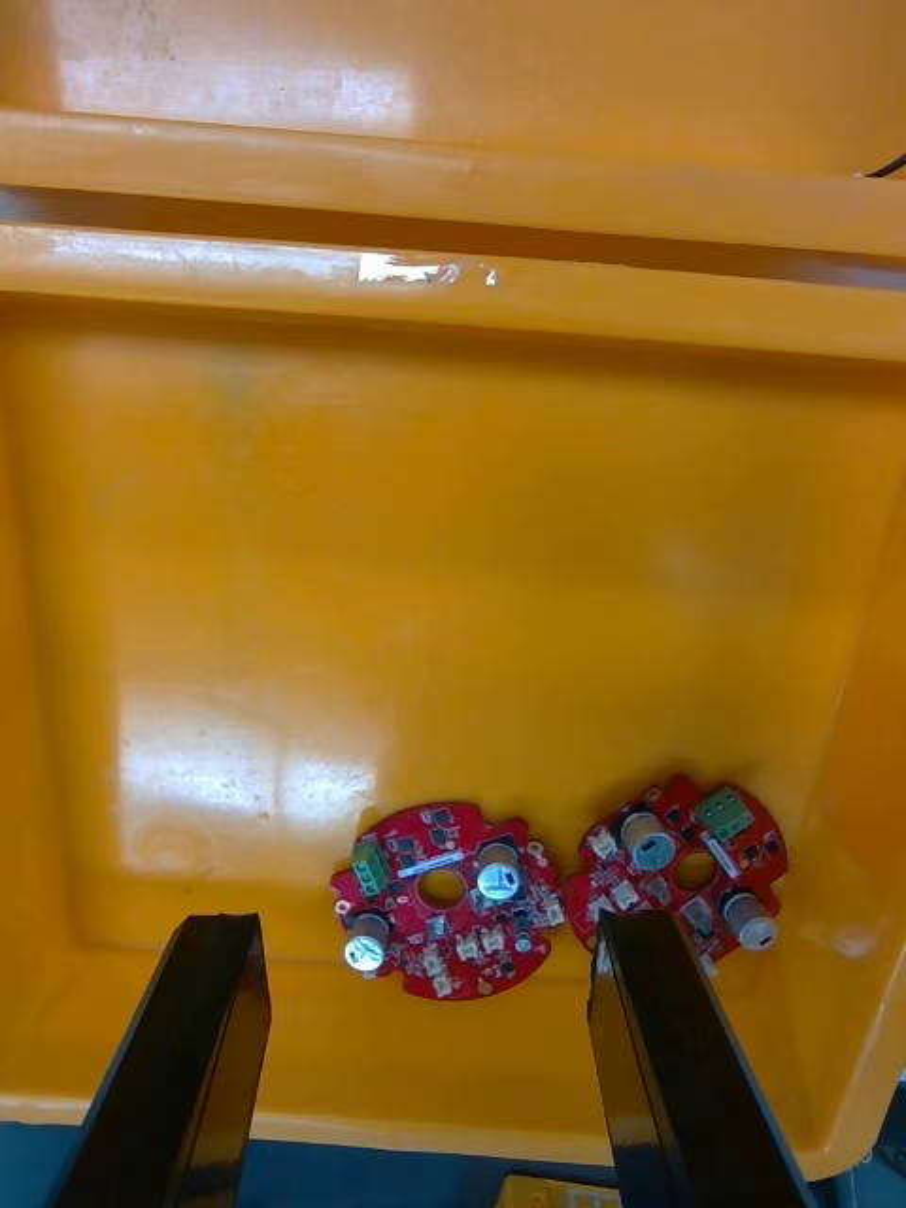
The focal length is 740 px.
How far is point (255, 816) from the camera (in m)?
0.299
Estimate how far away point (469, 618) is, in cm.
26.6
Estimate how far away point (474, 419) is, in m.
0.241
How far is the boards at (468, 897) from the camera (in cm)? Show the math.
Actual size ≈ 9.1 cm
Edges: (341, 925), (557, 878)
Apparent size = sqrt((557 - 341)^2 + (925 - 878)^2) = 221 px
Depth = focal length * actual size / apparent size = 740 * 9.1 / 221 = 30.5 cm
